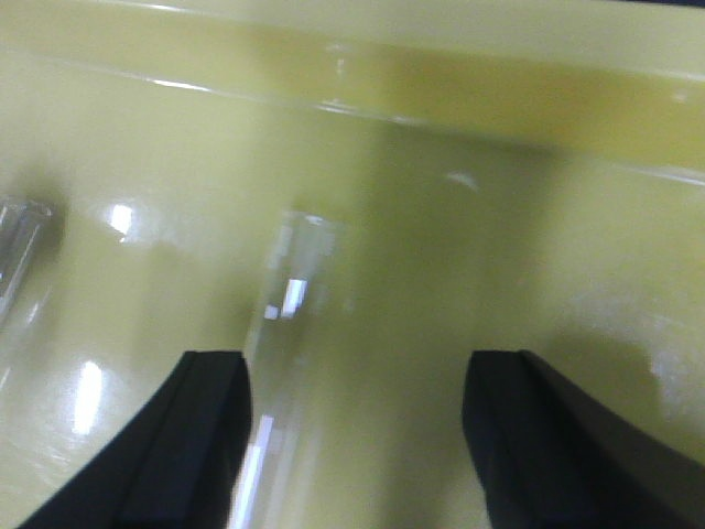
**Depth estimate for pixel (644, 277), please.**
Approximately 131 millimetres.

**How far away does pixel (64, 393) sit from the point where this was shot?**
Approximately 171 millimetres.

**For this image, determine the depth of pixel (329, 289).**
Approximately 153 millimetres.

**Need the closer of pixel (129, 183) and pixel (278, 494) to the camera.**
Pixel (278, 494).

